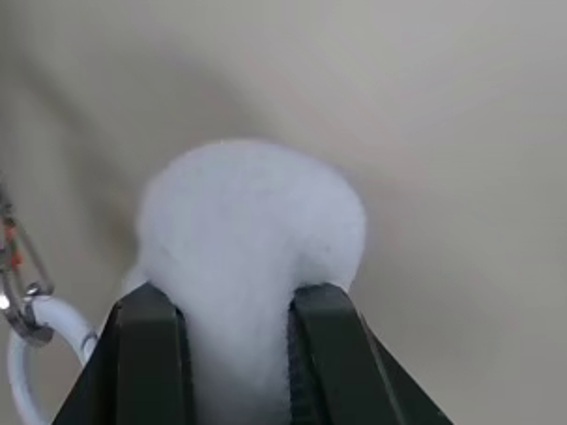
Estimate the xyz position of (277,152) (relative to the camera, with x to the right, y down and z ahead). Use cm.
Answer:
(-0.1, -0.7, 9.3)

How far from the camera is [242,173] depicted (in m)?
0.09

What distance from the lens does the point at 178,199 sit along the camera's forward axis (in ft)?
0.29

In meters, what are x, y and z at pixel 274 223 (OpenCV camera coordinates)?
(-0.001, 0.001, 0.085)

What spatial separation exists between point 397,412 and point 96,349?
30 millimetres

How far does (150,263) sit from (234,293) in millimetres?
12

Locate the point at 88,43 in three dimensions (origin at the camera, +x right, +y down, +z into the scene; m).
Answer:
(-0.032, -0.028, 0.119)

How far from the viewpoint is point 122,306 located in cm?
7.7

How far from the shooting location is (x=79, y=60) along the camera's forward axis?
118mm

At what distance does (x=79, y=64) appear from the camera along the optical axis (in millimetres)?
118

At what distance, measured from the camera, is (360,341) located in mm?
75

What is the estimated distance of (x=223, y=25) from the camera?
12.5 centimetres

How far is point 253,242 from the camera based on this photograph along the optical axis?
0.08m

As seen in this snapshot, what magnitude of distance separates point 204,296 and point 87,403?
1.8 cm

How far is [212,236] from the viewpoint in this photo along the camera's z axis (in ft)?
0.27

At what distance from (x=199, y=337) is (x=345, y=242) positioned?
2.3cm
